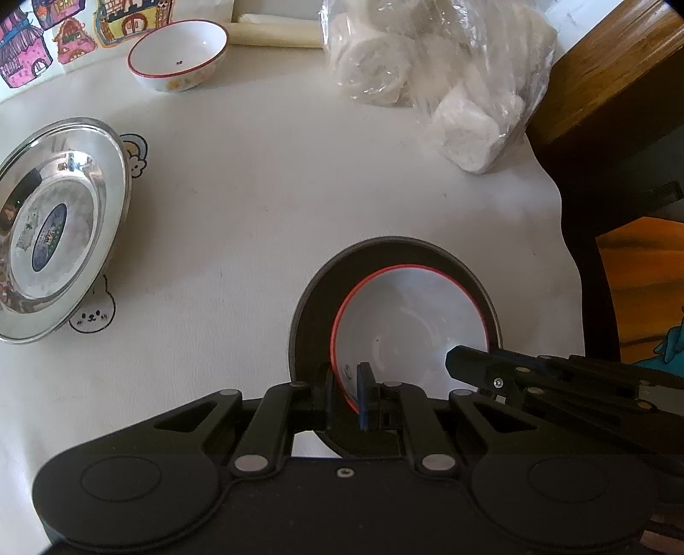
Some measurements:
| measured depth of the white tablecloth at (265, 205) | 20.5 centimeters. |
| depth difference (the small bowl at (179, 56) farther than the steel plate at (316, 308)) | 5.6 centimeters. |
| range to the red-rimmed bowl at (406, 324) | 17.6 centimeters. |
| range to the surface at (272, 253) | 20.0 centimeters. |
| depth order the surface at (476, 79) vs the pale roll at (278, 35) - farther | The pale roll at (278, 35). |
| closer to camera (the surface at (79, 357) vs the surface at (352, 197)) | The surface at (79, 357). |
